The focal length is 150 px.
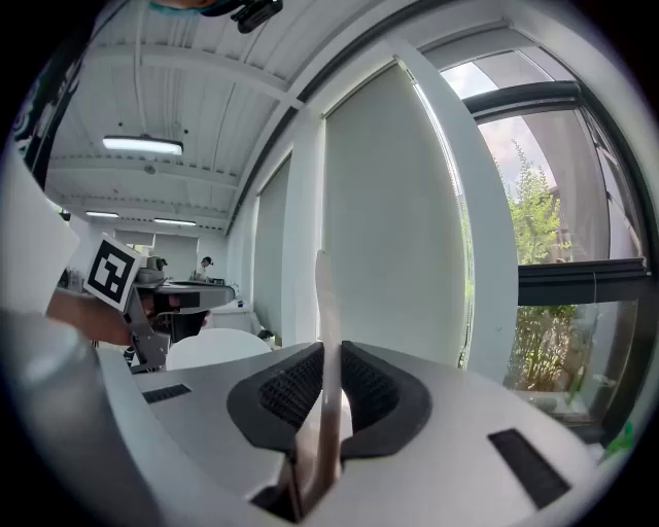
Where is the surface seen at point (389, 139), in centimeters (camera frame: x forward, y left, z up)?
(65.4, -30.3, 65.2)

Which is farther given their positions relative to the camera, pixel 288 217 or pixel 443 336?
pixel 288 217

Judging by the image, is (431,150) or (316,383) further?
(431,150)

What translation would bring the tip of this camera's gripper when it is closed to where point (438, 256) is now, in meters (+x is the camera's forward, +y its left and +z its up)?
(0.393, -0.393, 0.082)

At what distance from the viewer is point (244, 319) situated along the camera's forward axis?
62.02 inches

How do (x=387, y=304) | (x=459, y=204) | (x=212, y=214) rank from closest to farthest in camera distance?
1. (x=459, y=204)
2. (x=387, y=304)
3. (x=212, y=214)

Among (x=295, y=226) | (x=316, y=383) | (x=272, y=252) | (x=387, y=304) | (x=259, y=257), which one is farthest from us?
(x=259, y=257)

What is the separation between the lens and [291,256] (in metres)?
1.01

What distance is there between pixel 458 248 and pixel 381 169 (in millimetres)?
528

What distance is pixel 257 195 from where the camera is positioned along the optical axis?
2.53 meters

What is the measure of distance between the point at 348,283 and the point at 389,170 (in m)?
0.61

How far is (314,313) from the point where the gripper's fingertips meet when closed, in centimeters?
93.4

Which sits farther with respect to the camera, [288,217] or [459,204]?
[288,217]

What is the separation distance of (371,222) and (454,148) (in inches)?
18.64

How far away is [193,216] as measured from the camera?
3.41m

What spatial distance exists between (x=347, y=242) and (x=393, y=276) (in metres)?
0.34

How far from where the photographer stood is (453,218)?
1.504ft

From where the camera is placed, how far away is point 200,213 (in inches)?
134.43

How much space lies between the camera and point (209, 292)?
170mm

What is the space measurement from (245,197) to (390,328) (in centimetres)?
360.6

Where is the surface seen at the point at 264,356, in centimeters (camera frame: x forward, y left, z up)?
(7.7, 3.8, -5.2)

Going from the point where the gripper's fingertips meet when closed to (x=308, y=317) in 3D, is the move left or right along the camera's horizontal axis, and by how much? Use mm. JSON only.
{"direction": "left", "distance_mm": 140}

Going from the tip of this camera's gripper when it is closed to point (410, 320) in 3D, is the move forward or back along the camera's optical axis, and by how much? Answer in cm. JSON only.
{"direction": "forward", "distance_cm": 45.5}

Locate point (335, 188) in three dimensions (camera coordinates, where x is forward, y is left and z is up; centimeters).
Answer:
(96.8, -2.6, 50.2)

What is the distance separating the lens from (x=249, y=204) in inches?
106.74

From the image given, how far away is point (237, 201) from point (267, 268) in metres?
2.21

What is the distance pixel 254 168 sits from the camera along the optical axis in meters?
2.14
